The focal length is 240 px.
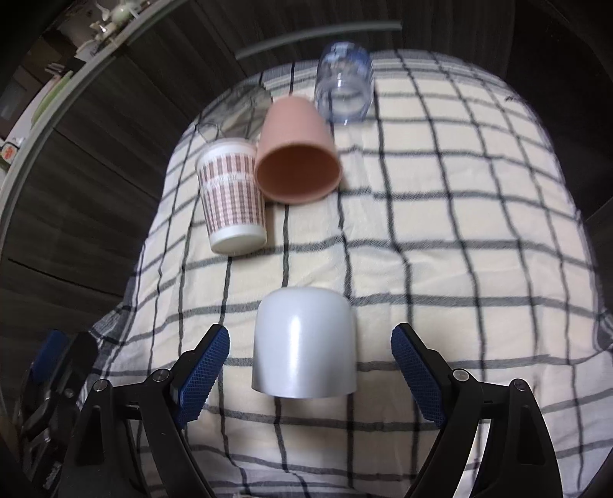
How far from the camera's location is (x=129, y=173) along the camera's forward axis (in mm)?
629

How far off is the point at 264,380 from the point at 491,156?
0.29m

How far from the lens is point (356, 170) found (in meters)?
0.22

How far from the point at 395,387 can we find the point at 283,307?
0.11 metres

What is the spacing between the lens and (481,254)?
16.1 centimetres

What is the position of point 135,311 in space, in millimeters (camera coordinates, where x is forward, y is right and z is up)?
(254, -238, -66)

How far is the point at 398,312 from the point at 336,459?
0.446 ft

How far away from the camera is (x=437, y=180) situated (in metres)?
0.19

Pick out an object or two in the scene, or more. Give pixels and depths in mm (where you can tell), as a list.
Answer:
- white cup [304,343]: 122 mm
- checked cloth [440,238]: 176 mm
- pink cup [297,153]: 200 mm
- clear cup [345,84]
- patterned paper cup [231,199]: 181 mm

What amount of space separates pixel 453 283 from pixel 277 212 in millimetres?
173

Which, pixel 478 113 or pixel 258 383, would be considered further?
pixel 478 113

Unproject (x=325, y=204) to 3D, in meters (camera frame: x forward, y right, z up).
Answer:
(0.213, 0.015, 0.054)

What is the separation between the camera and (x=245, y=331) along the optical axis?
0.20m

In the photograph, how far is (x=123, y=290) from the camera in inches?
25.03

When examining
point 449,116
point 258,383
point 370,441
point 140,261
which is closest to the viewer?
point 258,383

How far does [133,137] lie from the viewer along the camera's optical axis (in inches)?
23.98

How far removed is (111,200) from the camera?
1.871 feet

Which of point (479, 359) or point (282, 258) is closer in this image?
point (479, 359)
